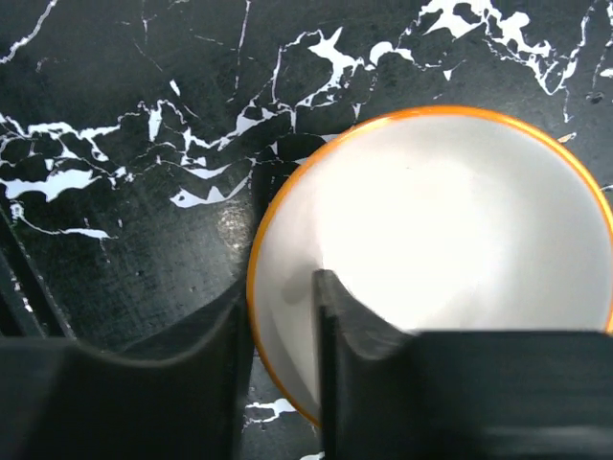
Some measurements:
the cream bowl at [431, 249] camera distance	14.4 cm
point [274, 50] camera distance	14.7 cm
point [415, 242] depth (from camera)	14.4 cm
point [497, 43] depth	14.6 cm
